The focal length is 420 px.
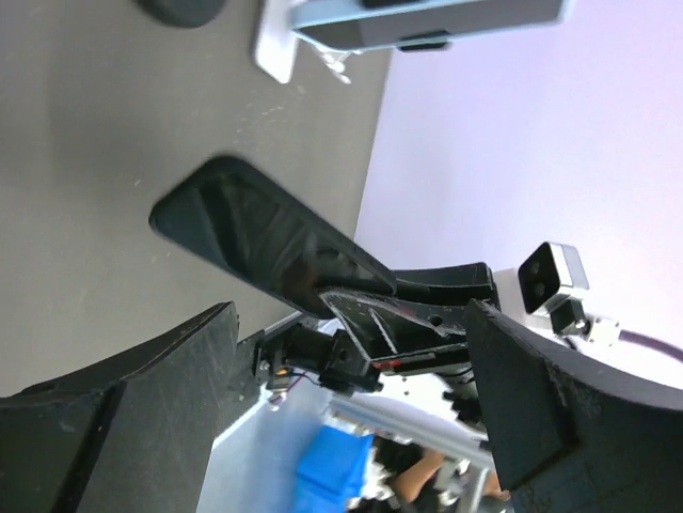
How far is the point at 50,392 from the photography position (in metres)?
0.069

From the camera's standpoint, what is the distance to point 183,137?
1.108ft

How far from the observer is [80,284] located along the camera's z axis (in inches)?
11.21

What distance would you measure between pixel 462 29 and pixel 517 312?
0.624 feet

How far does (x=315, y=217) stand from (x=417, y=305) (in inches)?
4.03

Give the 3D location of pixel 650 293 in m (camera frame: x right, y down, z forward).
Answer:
(0.541, 0.064, 0.736)

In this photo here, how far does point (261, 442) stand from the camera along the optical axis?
656 mm

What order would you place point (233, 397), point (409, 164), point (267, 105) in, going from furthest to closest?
point (409, 164), point (233, 397), point (267, 105)

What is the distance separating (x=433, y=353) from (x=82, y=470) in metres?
0.259

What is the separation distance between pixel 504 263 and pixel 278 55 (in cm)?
58.9

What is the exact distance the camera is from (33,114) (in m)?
0.229

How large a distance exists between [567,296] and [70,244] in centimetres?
32.6

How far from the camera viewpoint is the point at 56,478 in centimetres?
6.2

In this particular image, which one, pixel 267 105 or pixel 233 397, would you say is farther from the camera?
pixel 233 397

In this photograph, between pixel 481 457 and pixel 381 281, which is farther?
pixel 481 457

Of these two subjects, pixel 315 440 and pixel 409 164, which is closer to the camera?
pixel 409 164

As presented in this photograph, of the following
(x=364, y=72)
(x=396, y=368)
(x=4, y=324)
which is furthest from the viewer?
(x=364, y=72)

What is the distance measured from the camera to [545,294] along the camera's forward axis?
0.280 meters

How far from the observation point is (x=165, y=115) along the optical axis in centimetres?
31.6

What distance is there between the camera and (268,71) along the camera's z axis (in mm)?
414

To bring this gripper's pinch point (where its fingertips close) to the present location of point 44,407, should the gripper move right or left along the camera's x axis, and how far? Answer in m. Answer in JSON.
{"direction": "left", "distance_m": 0.043}

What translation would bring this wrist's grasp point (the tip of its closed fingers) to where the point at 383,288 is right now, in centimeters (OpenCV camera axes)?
(2.3, 0.1, 12.6)

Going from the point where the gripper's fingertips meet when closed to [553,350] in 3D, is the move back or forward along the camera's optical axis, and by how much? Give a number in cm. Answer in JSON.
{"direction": "back", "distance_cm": 5.3}

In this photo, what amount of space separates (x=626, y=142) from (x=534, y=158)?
147 mm

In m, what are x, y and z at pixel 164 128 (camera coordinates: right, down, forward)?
(-0.140, -0.098, 0.318)

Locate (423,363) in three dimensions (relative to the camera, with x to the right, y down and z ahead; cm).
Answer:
(5.6, 7.8, 30.6)

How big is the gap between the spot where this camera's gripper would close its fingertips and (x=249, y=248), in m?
0.105
